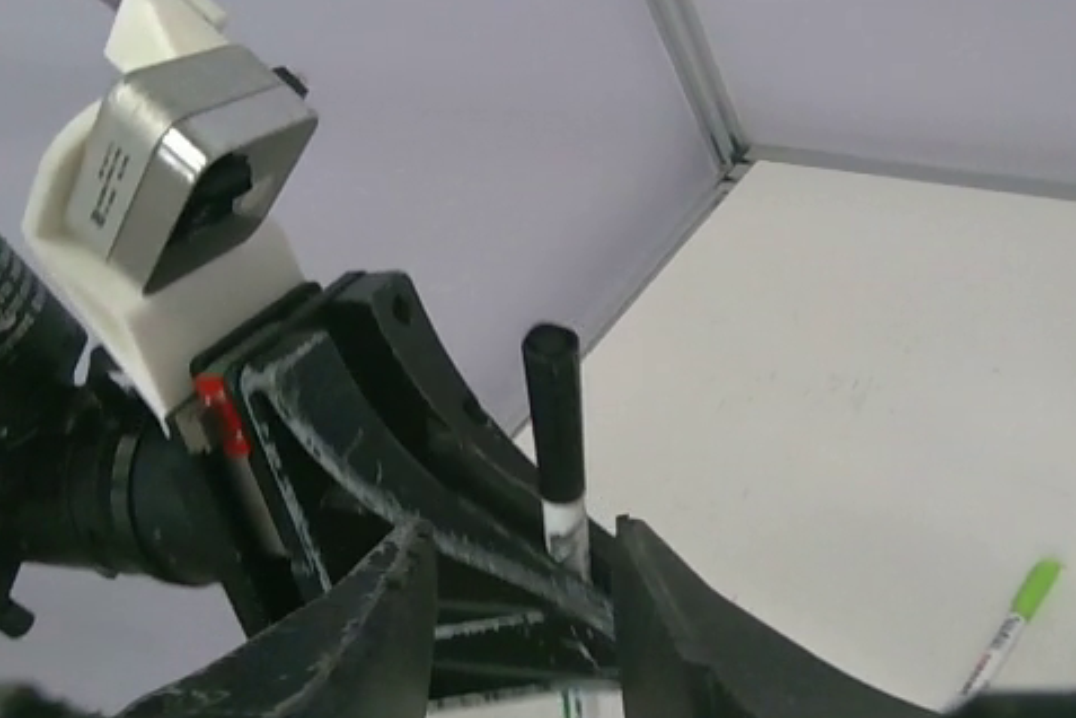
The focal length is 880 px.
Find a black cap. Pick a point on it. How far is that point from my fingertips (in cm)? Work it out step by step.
Where the fingertips would meet: at (525, 537), depth ≈ 14.9 cm
Black cap: at (553, 346), depth ≈ 18.2 cm
Forward = object depth − fingertip depth = 18.2 − 14.9 = 3.3 cm
Right of the fingertips ≈ 0.6 cm
Down from the fingertips ≈ -3.6 cm
Total distance = √(forward² + right² + down²) = √(3.3² + 0.6² + (-3.6)²) = 4.9 cm
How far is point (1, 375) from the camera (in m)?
0.218
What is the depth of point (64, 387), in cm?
23.6
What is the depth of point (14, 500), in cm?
24.1
